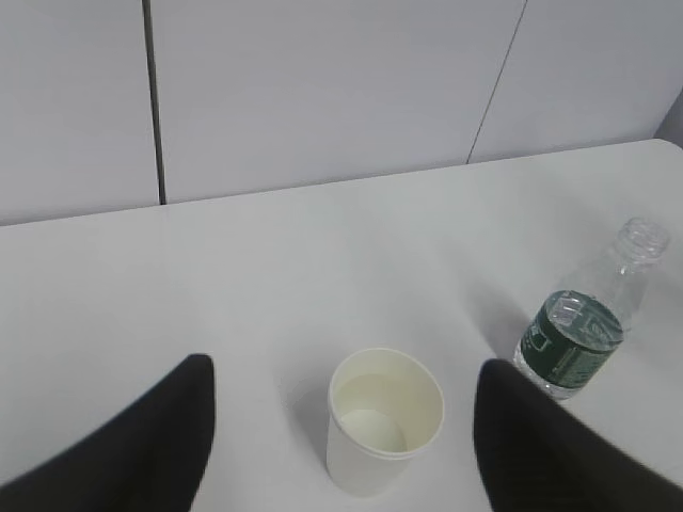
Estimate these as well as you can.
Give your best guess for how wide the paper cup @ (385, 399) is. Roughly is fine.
67 millimetres
